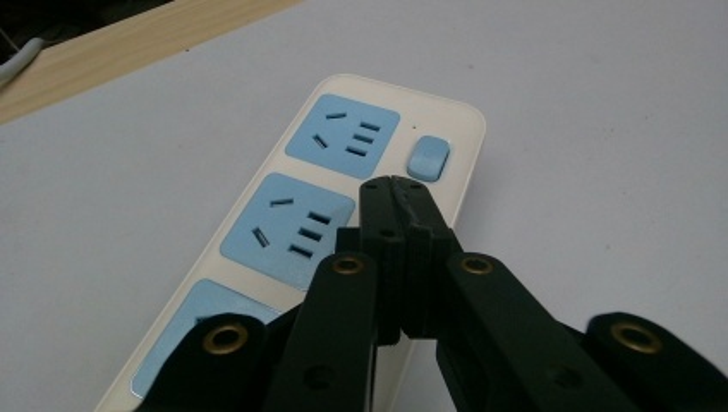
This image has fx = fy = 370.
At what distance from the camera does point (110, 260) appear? 15.1 cm
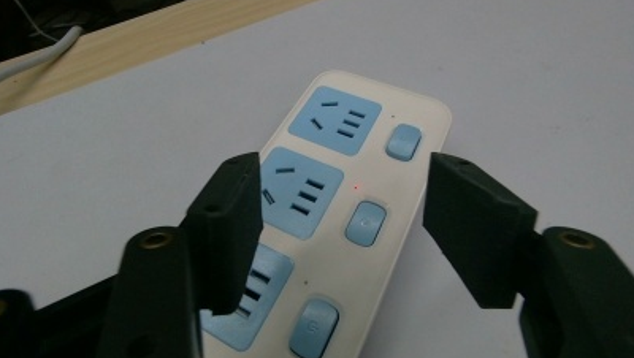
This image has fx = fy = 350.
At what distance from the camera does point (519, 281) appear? 7.5 cm
